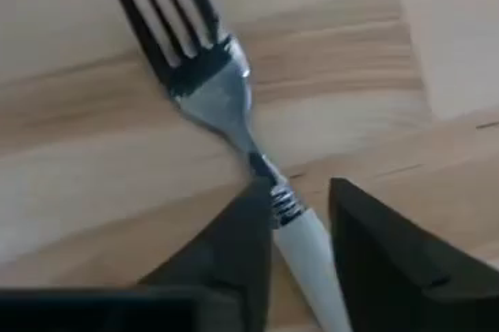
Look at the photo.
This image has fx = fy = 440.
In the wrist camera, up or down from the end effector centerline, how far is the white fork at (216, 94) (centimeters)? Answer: In the wrist camera image, the vertical offset of the white fork at (216, 94) from the gripper's pointing line is 2.0 centimeters up.
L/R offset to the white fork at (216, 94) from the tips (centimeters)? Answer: The left/right gap between the gripper fingers and the white fork at (216, 94) measures 2.2 centimeters left.
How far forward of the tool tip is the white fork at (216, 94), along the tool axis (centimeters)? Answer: Ignoring sideways offset, the white fork at (216, 94) is ahead of the fingertips along the approach axis by 1.8 centimeters.
